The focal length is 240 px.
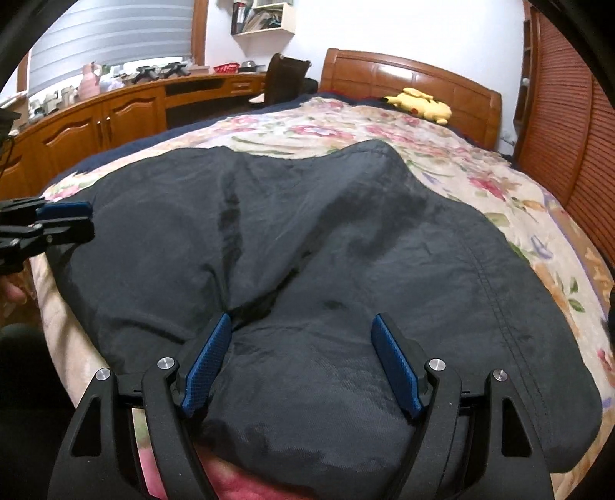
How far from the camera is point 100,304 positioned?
0.302 feet

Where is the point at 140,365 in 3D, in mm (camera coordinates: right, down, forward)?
(-75, 52, 83)

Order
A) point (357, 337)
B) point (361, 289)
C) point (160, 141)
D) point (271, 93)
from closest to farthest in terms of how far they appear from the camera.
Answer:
point (357, 337) → point (361, 289) → point (160, 141) → point (271, 93)

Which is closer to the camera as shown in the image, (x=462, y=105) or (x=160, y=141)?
(x=160, y=141)

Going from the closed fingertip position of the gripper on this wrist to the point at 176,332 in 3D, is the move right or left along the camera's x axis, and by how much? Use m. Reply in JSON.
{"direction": "left", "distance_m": 0.062}

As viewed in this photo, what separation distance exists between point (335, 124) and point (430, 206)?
0.749 metres

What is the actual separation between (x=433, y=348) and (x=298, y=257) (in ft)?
0.308

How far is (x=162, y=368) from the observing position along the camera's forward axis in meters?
0.065

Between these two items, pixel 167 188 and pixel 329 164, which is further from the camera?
pixel 329 164

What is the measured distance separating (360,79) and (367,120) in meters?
0.802

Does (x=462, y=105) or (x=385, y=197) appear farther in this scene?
(x=462, y=105)

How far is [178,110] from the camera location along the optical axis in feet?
3.641

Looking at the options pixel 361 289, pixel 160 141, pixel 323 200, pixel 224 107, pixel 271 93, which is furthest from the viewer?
pixel 224 107

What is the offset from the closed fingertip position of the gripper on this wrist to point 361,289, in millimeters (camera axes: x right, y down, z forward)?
(35, -16, 5)

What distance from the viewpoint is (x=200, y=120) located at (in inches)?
51.05

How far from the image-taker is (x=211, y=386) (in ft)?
0.273

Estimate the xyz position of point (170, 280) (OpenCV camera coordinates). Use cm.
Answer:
(-7.1, 1.4, 11.5)

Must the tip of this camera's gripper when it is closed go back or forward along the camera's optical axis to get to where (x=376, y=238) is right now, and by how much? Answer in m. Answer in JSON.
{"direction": "forward", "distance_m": 0.036}

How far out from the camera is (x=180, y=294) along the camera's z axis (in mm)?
113

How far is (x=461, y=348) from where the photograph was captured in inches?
3.91

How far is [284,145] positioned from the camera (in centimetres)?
51.4

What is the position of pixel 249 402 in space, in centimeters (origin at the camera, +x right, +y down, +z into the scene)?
(-2.0, 5.8, 7.8)

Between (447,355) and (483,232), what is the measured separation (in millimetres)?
175

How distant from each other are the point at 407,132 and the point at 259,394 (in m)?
1.284

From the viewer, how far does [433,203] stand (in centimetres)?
21.8

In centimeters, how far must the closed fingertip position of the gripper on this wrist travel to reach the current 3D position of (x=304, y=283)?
2.1
